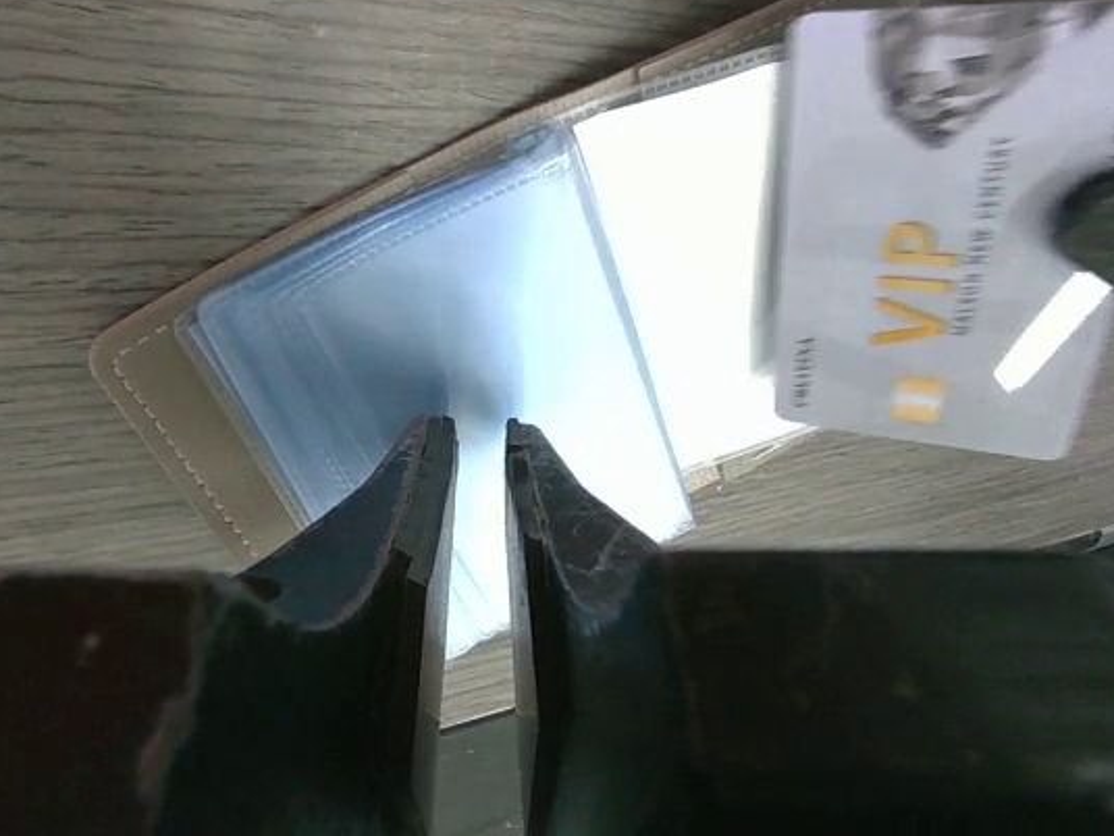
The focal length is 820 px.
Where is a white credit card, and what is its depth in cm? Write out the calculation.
Position in the image: (936, 325)
Endpoints: (962, 445), (968, 6)
Span in pixels = √((968 − 962)² + (445 − 6)²) = 439 px
Physical span ≈ 7.8 cm
Depth = focal length × physical span / span in pixels = 820 × 7.8 / 439 = 14.6 cm
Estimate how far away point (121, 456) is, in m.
0.133
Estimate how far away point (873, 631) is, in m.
0.033
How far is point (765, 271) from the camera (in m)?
0.170
